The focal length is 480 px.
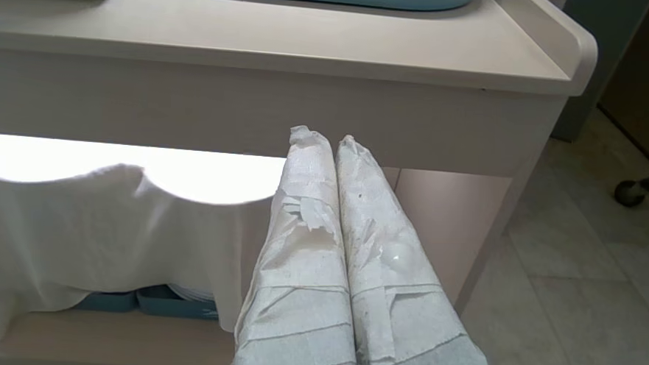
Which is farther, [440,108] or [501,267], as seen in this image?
[501,267]

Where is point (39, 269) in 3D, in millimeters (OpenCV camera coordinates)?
(-410, 126, 647)

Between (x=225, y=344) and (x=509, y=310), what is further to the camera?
(x=509, y=310)

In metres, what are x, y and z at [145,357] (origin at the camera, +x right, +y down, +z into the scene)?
(-0.266, 0.259, 0.677)

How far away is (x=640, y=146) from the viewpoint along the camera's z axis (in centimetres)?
206.4

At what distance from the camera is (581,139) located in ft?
6.626

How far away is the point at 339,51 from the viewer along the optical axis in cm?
38.5

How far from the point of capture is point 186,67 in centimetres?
37.5

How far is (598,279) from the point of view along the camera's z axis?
1475 millimetres

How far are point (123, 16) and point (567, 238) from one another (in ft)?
5.139

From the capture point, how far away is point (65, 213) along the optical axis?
61.2 cm

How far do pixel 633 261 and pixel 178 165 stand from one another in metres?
1.516

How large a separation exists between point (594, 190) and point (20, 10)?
187.8cm

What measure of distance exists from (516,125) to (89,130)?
1.249 feet

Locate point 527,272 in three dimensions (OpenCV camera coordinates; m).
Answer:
(0.603, 0.271, 1.454)

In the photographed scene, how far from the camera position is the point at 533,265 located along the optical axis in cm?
148.2

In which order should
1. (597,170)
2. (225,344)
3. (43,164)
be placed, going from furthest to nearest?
(597,170)
(225,344)
(43,164)

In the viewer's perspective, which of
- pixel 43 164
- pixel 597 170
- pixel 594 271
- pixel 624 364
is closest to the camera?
pixel 43 164

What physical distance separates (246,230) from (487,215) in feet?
0.961

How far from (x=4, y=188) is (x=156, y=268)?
0.224 m

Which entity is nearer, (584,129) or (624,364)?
(624,364)

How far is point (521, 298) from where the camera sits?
1.380m

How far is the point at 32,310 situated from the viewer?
2.277 ft
